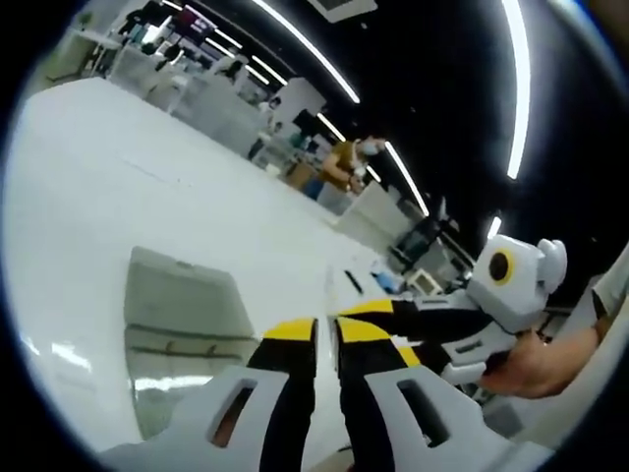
How far is the spot at 439,249 away from the spot at 332,241?
a. 4.887 meters
b. 7.179 meters
-> a
How far is the spot at 488,186 away from the spot at 165,288?
a. 4.432 meters
b. 2.573 meters
-> a
How far is the spot at 259,357 away from the spot at 258,251?
a. 0.426 meters
b. 0.207 meters
c. 0.100 meters
d. 0.879 meters
-> a
